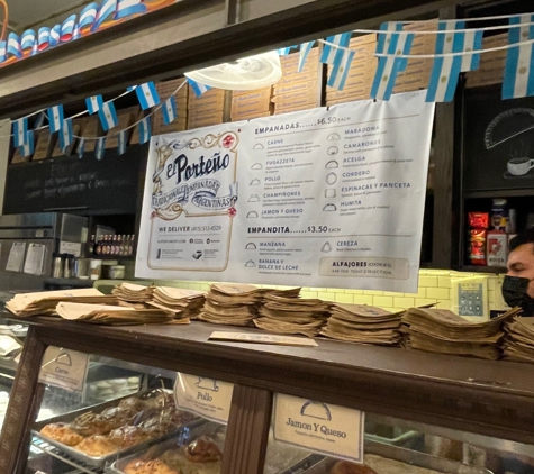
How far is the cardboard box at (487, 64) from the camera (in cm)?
224.6
